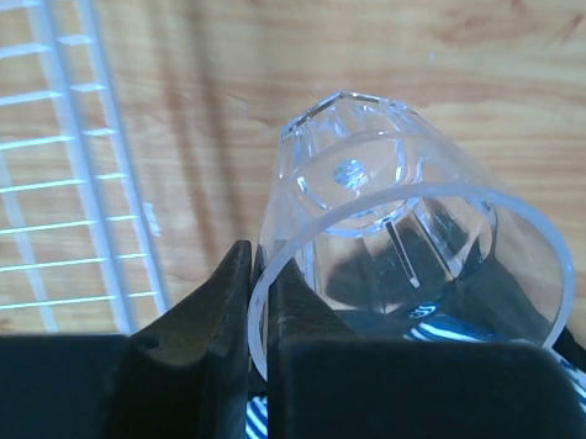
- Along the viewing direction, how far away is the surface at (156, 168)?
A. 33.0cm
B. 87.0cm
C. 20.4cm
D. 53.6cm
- A
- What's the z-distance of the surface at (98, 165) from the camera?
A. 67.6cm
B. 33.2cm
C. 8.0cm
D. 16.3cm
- B
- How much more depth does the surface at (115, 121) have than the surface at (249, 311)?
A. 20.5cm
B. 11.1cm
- A
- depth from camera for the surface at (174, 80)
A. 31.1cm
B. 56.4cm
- A
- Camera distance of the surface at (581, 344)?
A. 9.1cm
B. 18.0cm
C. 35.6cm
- C
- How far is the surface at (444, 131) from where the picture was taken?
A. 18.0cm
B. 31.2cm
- B
